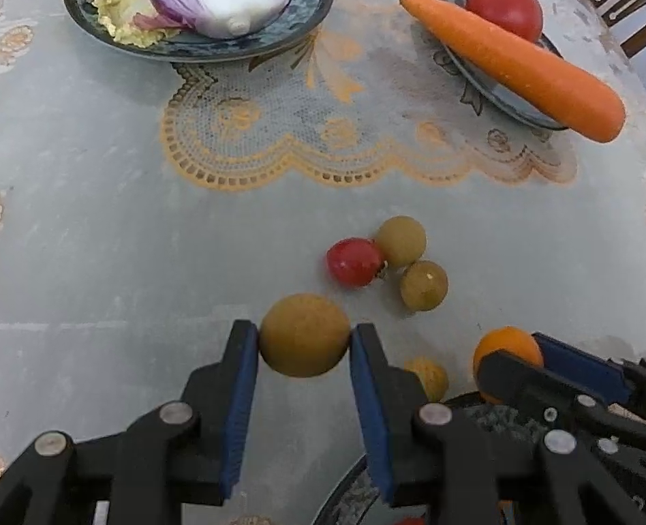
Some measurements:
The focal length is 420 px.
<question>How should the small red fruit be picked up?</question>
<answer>Gently, without squeezing hard.</answer>
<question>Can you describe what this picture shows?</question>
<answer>Black gripper fingers with blue pads close around a round tan-brown object above a table with a lace-patterned cover, with other produce and plates around it.</answer>
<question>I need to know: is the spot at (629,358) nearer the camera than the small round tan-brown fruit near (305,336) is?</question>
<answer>no</answer>
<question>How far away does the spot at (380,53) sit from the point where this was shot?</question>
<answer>Its depth is about 25.1 cm.</answer>
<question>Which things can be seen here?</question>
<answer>There are gripper fingers, plates, a carrot, a small red fruit, several round brownish-yellow fruits, an orange fruit and a patterned table cover.</answer>
